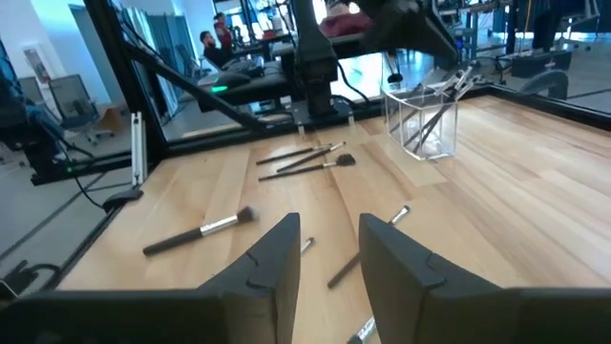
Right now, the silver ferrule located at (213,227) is 30 cm from the gripper tips.
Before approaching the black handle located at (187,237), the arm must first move 15 cm to the left and 14 cm down.
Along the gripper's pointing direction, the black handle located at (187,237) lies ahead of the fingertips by 22 cm.
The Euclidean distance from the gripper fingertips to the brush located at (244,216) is 29 cm.
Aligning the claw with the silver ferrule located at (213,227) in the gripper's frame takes 12 cm to the left and 14 cm down.
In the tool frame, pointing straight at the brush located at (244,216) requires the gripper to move down.
